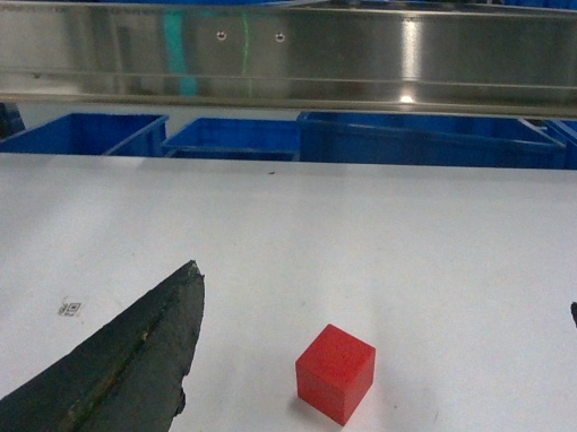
Input: The magnetic block — how wide is it in reality? (Unit: metres)
Output: 0.046
Input: Which lies at the greater depth: the white counter or the magnetic block?
Output: white counter
